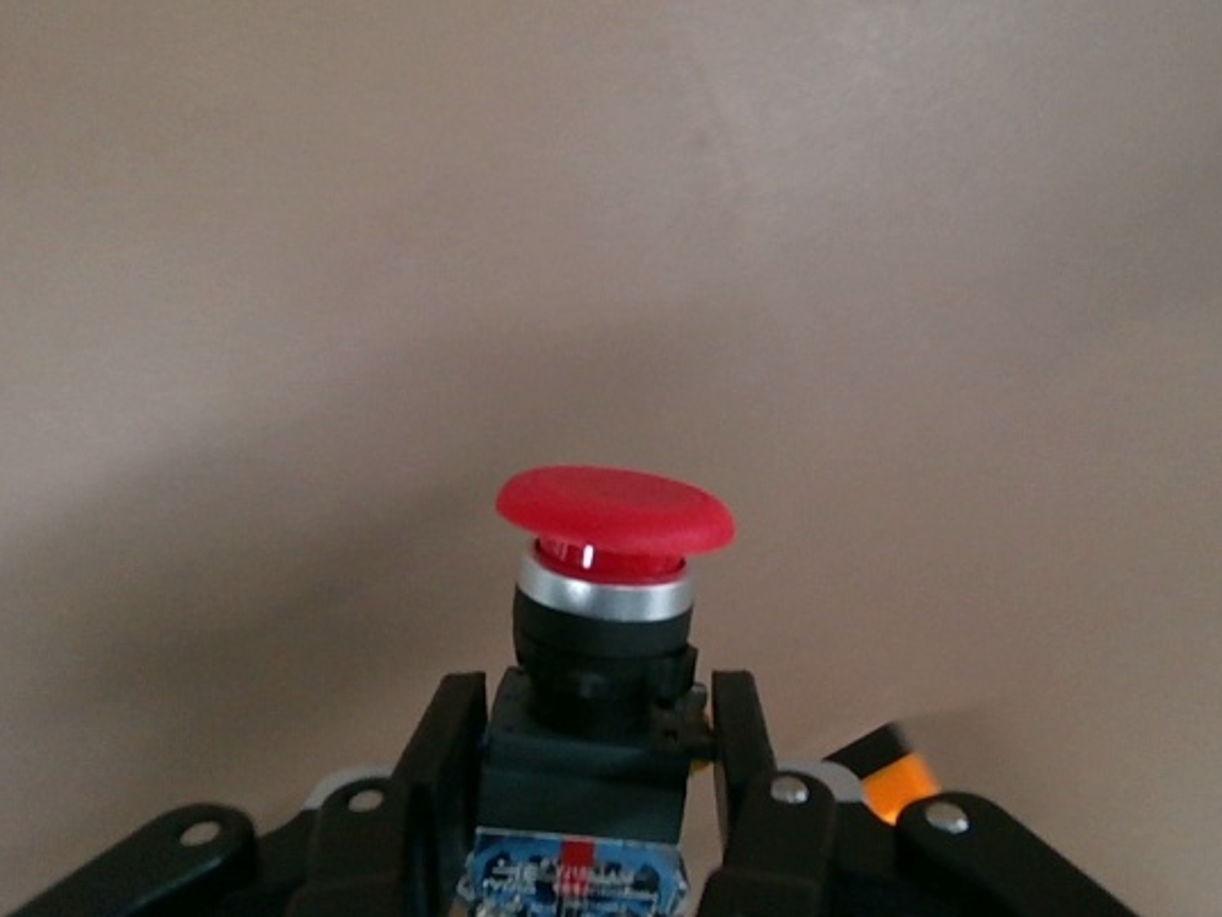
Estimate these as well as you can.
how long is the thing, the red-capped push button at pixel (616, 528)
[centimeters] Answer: 3.7 centimetres.
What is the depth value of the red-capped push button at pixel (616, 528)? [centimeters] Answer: 13.5 centimetres.
